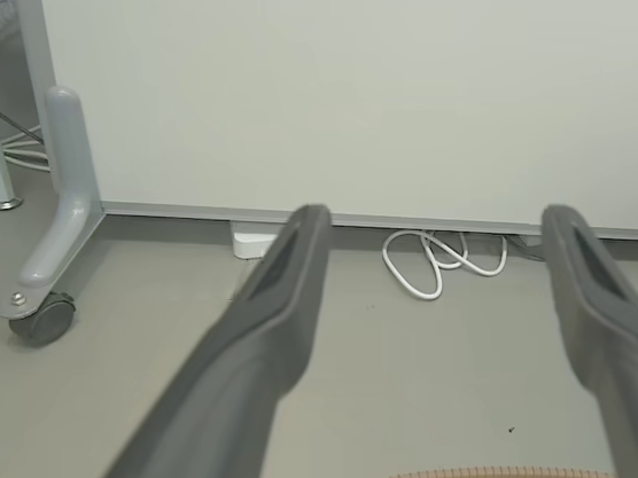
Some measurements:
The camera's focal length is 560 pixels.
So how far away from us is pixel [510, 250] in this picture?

The distance from the camera to pixel [510, 250] is 34.5 inches.

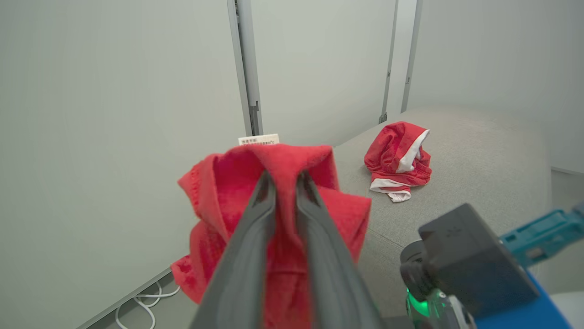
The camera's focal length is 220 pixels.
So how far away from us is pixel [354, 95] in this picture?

The distance from the camera to pixel [354, 95] is 46.4 inches.

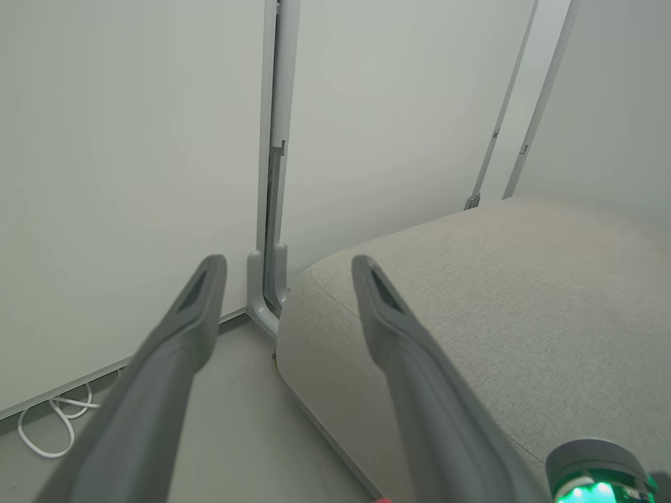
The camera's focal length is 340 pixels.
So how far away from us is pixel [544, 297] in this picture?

The distance from the camera to pixel [544, 297] is 21.3 inches.

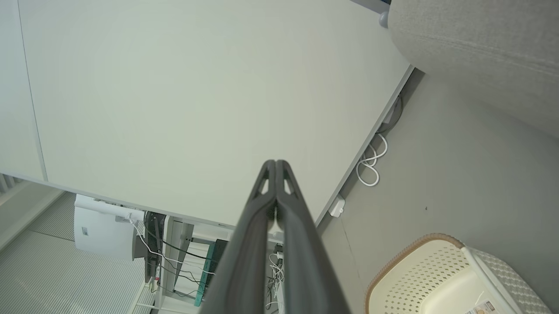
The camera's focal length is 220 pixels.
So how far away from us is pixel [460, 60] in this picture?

The distance from the camera to pixel [460, 60] is 8.8 inches.

